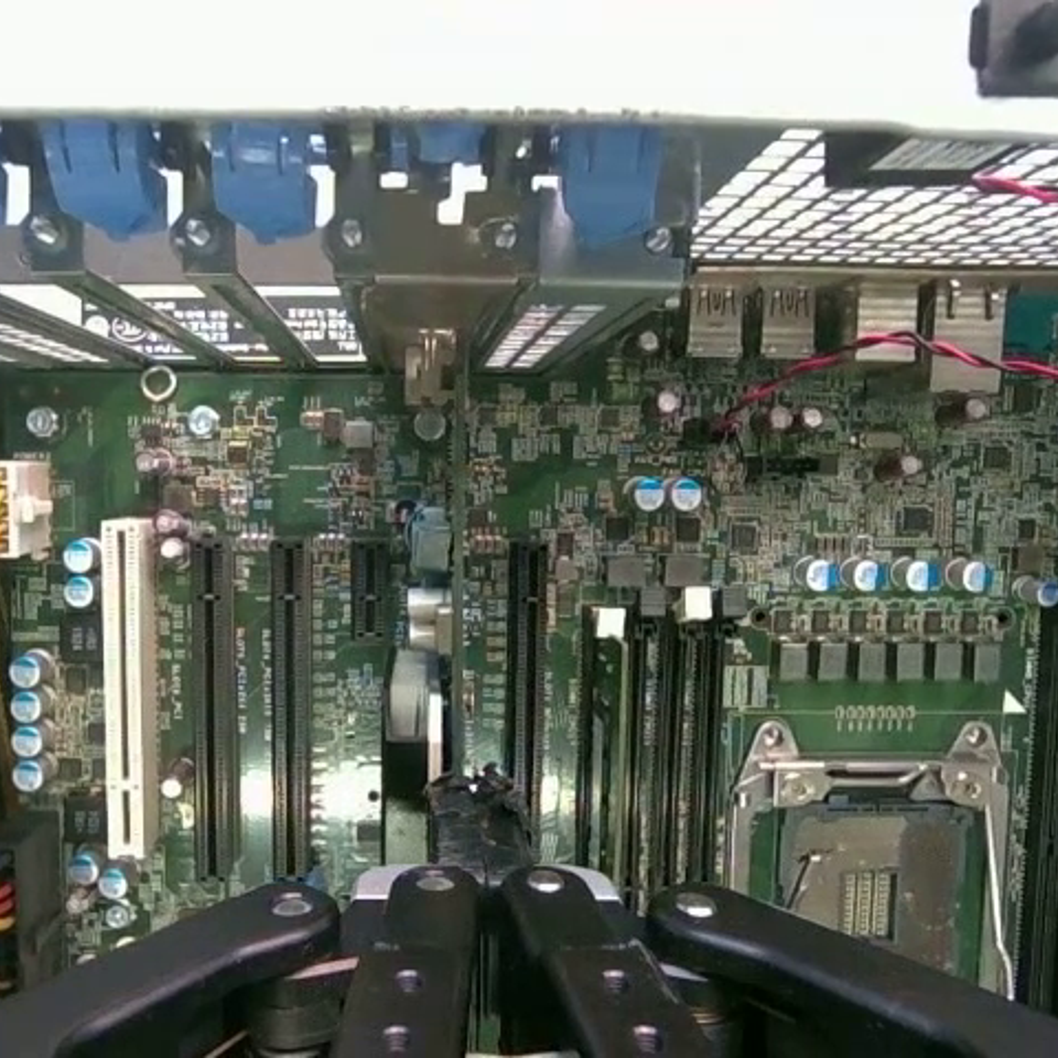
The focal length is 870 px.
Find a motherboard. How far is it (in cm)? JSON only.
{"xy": [737, 651], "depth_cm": 23.0}
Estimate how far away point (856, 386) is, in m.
0.23
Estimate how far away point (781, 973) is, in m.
0.09
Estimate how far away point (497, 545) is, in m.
0.23
